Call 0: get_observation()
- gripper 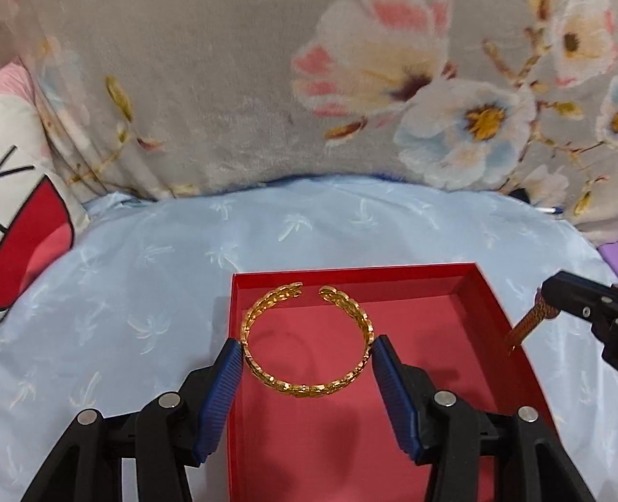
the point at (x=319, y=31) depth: 25 cm.
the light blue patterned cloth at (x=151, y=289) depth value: 27 cm.
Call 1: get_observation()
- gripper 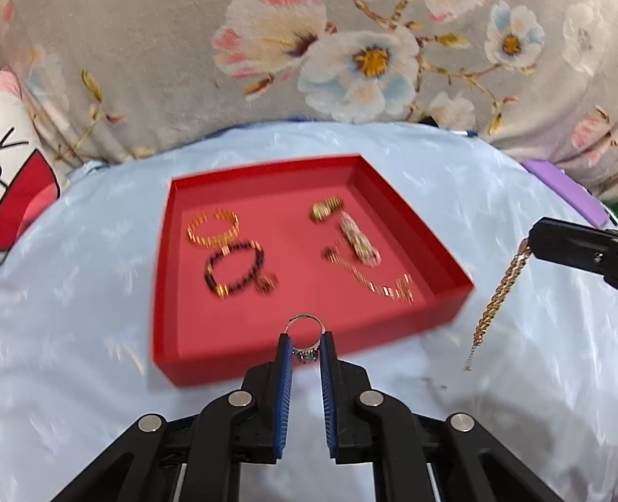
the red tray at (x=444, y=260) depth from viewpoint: 24 cm.
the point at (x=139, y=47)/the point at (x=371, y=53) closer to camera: The point at (x=139, y=47).
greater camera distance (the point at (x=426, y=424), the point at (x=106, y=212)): The point at (x=106, y=212).
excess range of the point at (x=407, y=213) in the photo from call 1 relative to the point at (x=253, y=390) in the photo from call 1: 21 cm.
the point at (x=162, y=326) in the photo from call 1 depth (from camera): 19 cm.
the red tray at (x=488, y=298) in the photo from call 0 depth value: 25 cm.
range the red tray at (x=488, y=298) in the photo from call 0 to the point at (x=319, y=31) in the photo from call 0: 32 cm.
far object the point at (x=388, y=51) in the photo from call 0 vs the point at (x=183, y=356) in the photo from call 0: The point at (x=388, y=51) in the photo from call 0.
